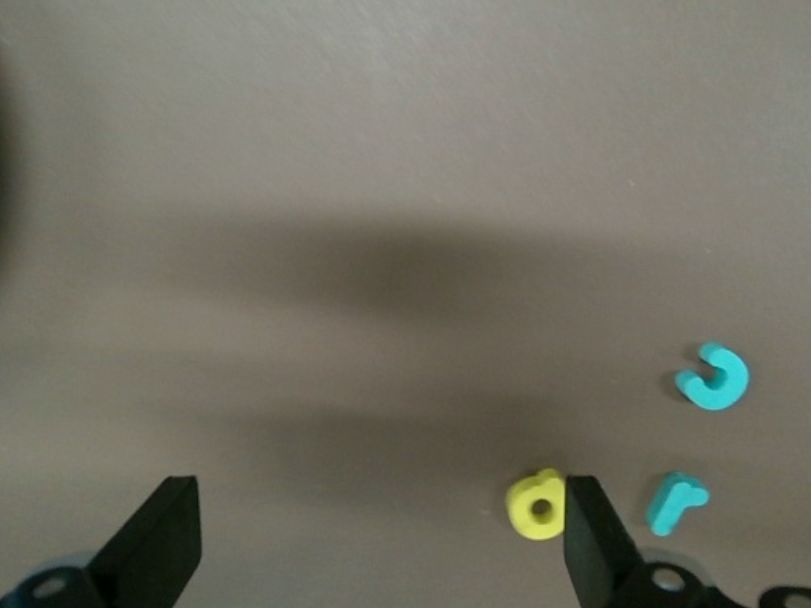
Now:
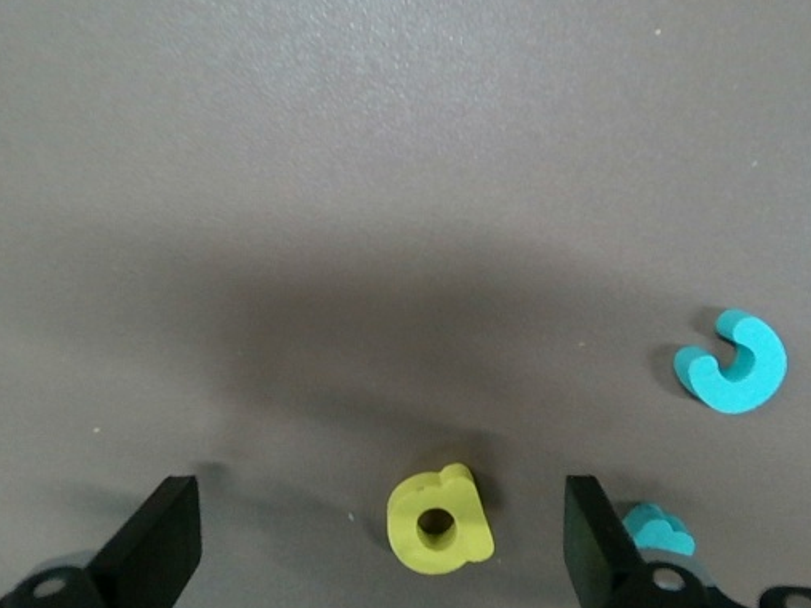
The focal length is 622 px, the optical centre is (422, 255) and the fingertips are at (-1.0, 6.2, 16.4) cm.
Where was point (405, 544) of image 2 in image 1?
[523, 524]
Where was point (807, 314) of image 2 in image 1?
[759, 338]
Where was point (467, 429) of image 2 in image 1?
[552, 445]
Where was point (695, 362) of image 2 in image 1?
[688, 381]
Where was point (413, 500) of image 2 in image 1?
[523, 495]
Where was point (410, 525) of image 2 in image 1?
[524, 511]
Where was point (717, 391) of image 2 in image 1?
[704, 397]
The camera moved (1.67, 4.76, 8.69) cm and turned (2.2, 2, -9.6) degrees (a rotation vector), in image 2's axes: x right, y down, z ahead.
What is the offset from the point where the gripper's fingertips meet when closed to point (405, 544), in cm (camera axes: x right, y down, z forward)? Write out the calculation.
Match in image 1: (523, 524)
Lens distortion: small
Without the rotation = (523, 524) rotated by (-2.2, -2, 9.6) degrees = (454, 563)
Shift in x = 454 - 405 = 49 px
Pixels from centre = 454 - 422 = 32 px
Depth = (focal length × move right - pixels from centre × move ahead) / shift = (622 × 1.67 - 32 × 8.69) / 49 = (1038.74 - 278.08) / 49 = 760.66 / 49 = 15.5 cm
Right of the camera = (x - centre x) × depth / focal length = (405 - 422) × 15.5 / 622 = -0.4 cm
Down from the camera = (y - centre y) × depth / focal length = (544 - 255) × 15.5 / 622 = 7.2 cm
From the fingertips = (right, down, depth) - fingertips = (-0.4, 7.2, 15.5) - (-1.0, 6.2, 16.4) = (0.6, 1.0, -0.9) cm
Is that point where the fingertips would close? maybe
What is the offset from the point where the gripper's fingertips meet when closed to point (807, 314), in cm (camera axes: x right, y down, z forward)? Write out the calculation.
Match in image 1: (759, 338)
Lens distortion: small
Without the rotation = (759, 338) rotated by (-2.2, -2, 9.6) degrees = (714, 414)
Shift in y = 414 - 314 = 100 px
Pixels from centre = 414 - 255 = 159 px
Depth = (focal length × move down - pixels from centre × move ahead) / shift = (622 × 4.76 - 159 × 8.69) / 100 = (2960.72 - 1381.71) / 100 = 1579.01 / 100 = 15.8 cm
Right of the camera = (x - centre x) × depth / focal length = (807 - 422) × 15.8 / 622 = 9.8 cm
Down from the camera = (y - centre y) × depth / focal length = (314 - 255) × 15.8 / 622 = 1.5 cm
From the fingertips = (right, down, depth) - fingertips = (9.8, 1.5, 15.8) - (-1.0, 6.2, 16.4) = (10.8, -4.7, -0.6) cm
Is that point where the fingertips would close? no
